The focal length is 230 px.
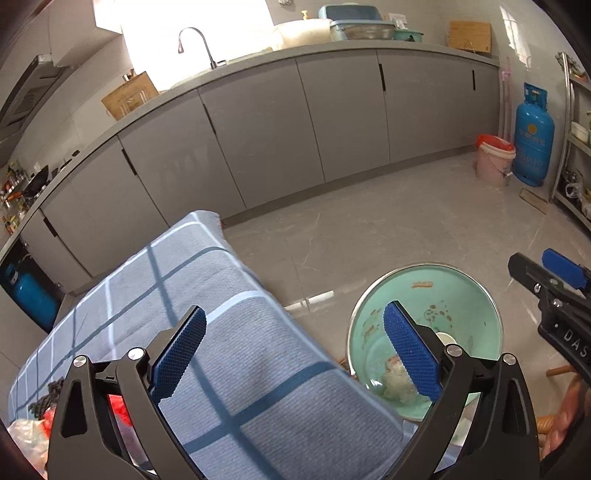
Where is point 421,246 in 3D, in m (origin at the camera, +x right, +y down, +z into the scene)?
(0.516, 0.017, 0.808)

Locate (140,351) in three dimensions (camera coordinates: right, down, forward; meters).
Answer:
(-0.057, 0.041, 0.064)

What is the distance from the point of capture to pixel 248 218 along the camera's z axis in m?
1.189

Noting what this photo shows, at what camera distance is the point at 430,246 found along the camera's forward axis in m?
0.794

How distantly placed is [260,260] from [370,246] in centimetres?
46.8

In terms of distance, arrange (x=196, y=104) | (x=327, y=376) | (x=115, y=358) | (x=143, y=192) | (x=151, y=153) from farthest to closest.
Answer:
(x=143, y=192)
(x=151, y=153)
(x=196, y=104)
(x=115, y=358)
(x=327, y=376)

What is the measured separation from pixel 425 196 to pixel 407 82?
61.5cm

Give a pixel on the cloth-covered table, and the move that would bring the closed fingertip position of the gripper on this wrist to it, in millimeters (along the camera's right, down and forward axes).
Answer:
[222,332], offset (-65, 49, 64)

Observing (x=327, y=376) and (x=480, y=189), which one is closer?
(x=327, y=376)

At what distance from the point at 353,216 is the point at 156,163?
95.2 centimetres

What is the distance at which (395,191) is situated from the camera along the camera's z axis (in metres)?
1.089

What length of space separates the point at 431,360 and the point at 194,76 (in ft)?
5.208

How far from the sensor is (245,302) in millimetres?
216

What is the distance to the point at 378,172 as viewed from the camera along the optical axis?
1.182 m

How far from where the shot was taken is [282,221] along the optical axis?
1132mm

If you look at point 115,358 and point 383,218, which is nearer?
point 115,358

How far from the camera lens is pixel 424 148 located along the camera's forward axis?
1130 millimetres

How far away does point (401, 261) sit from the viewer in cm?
79.2
